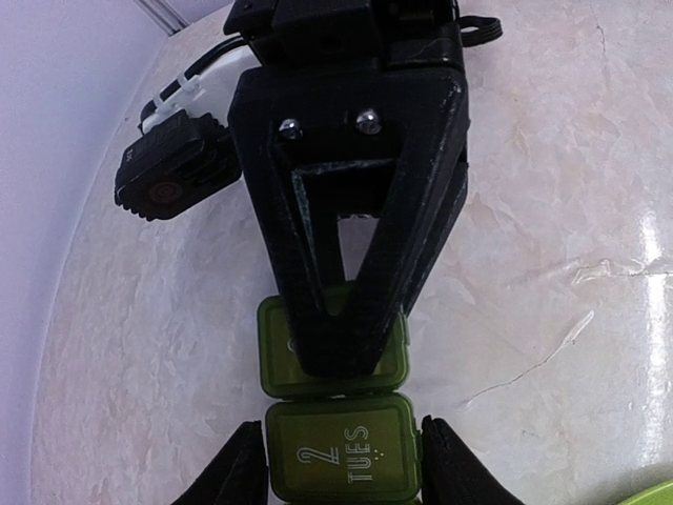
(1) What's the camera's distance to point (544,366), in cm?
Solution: About 14.9 centimetres
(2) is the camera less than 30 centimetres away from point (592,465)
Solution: Yes
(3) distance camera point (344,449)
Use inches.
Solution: About 3.1 inches
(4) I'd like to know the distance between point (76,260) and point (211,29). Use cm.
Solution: About 37.3 centimetres
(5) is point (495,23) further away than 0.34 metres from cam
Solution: No
